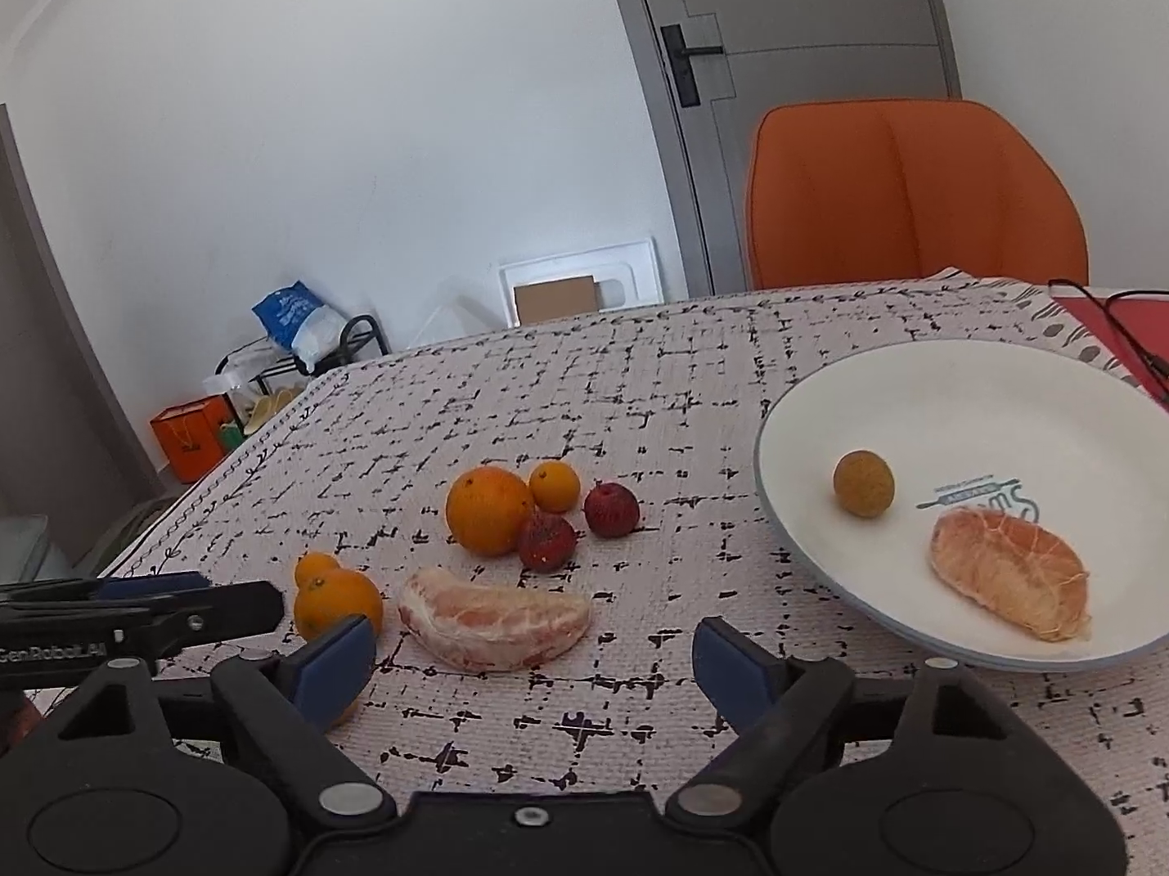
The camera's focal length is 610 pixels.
Does the big orange at x=489, y=503 fit in 3 in of space side to side?
Answer: Yes
I want the one farther from the camera, the small brown round fruit at x=862, y=478 or the big orange at x=489, y=503.
Answer: The big orange
Depth of the peeled pomelo segment at x=998, y=559 from the viewer?
Answer: 6.4 in
